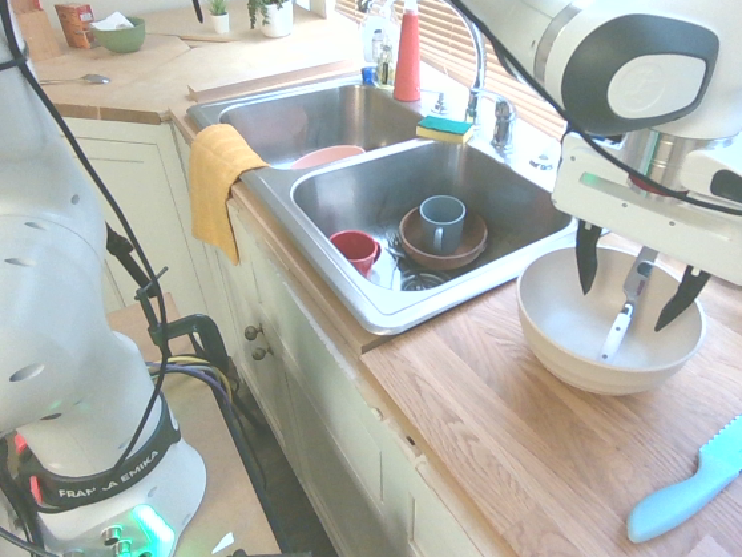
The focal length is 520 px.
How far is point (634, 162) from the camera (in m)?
0.449
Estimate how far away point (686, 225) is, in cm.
46.4
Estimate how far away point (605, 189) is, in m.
0.505
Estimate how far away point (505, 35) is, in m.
0.444
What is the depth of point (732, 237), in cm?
44.1
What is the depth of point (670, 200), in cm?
46.7
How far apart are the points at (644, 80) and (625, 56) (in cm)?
2.4
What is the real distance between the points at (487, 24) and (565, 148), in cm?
15.6
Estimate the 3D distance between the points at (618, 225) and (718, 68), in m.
0.177
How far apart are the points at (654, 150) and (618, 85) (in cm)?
10.2
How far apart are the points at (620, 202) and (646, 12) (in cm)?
20.0
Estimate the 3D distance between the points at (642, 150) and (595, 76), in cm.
11.8
